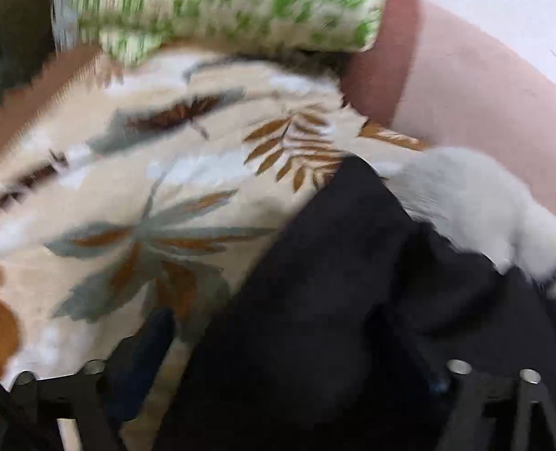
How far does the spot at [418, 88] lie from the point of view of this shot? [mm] ~337 mm
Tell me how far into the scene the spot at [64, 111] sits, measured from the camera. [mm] ~273 mm
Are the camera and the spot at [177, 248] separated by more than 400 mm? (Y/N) N
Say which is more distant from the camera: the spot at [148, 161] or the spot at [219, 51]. The spot at [219, 51]
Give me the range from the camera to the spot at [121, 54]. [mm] ~322 mm
